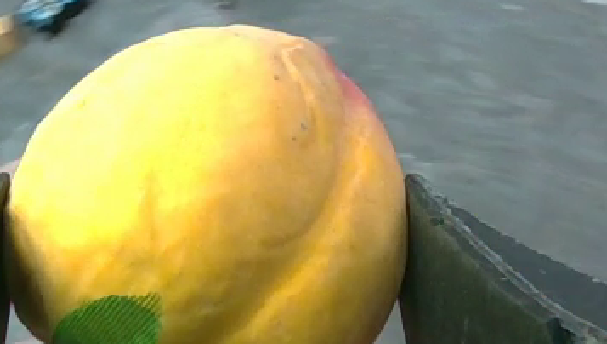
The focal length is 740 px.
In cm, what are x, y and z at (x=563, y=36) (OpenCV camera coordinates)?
(17.6, -9.3, 51.9)

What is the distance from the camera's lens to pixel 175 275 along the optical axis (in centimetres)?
11.0

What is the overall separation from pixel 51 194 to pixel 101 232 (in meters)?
0.013

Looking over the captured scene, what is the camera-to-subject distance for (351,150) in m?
0.128

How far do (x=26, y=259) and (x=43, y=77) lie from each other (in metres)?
0.543

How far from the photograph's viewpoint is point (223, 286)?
0.364ft

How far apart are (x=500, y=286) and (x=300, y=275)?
0.108 feet

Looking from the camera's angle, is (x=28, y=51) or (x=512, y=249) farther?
(x=28, y=51)

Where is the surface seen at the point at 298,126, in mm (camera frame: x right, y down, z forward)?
(-1, -8, 122)

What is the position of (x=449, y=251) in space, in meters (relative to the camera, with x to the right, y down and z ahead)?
(0.021, 0.012, 0.114)

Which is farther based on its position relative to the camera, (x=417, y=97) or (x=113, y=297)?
(x=417, y=97)

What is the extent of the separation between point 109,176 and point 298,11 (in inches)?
19.54

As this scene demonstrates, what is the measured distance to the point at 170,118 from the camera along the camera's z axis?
0.117 m

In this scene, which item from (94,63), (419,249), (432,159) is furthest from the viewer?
(94,63)

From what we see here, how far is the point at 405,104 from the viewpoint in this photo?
519 mm

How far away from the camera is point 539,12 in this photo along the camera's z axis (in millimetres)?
536

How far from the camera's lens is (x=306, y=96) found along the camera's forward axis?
0.415ft

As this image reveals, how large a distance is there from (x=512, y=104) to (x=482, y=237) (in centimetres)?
40.6

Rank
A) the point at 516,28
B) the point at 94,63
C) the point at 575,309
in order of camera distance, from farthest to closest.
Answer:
1. the point at 94,63
2. the point at 516,28
3. the point at 575,309

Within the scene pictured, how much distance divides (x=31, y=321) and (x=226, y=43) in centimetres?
5.8

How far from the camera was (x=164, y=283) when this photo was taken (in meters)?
0.110

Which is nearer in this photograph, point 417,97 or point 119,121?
point 119,121

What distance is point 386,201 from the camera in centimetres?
13.0
